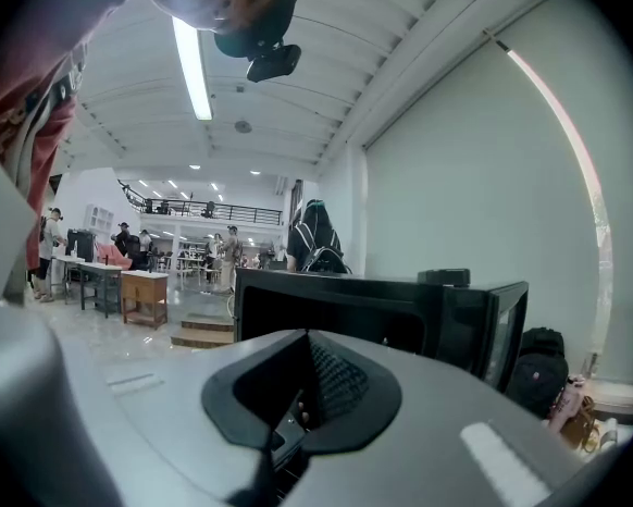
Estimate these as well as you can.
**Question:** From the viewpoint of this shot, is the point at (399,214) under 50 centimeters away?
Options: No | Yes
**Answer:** No

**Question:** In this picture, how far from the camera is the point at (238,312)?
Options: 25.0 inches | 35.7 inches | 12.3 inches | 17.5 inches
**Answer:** 12.3 inches

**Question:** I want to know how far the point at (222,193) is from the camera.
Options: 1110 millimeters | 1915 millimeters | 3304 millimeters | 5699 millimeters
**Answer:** 5699 millimeters

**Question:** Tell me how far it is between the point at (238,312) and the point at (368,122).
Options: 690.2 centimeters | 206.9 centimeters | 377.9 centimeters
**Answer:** 206.9 centimeters

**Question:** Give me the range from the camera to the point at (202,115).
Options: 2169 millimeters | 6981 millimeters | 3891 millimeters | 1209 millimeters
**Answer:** 1209 millimeters

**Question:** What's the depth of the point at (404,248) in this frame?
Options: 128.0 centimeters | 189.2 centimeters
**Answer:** 128.0 centimeters

